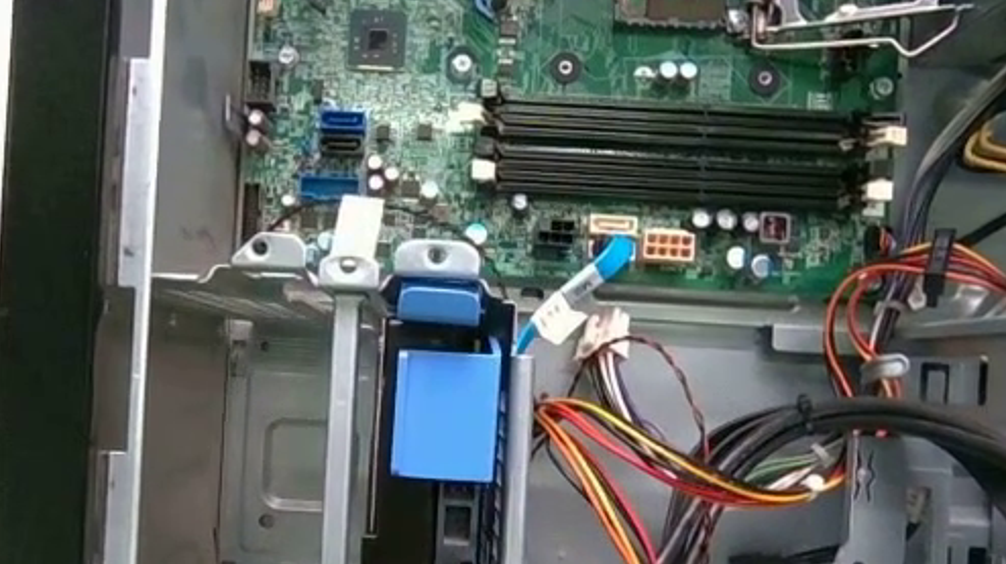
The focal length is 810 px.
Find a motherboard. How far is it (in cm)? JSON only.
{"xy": [508, 58], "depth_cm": 30.0}
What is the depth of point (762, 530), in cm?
31.3
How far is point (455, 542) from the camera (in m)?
0.17
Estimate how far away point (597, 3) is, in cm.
29.9
